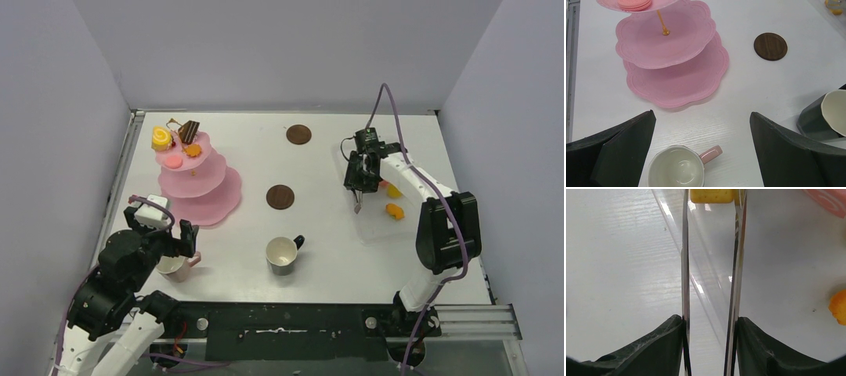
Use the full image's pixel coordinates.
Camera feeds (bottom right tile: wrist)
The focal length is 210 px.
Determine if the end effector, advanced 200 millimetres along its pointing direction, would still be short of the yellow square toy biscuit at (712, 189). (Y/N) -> N
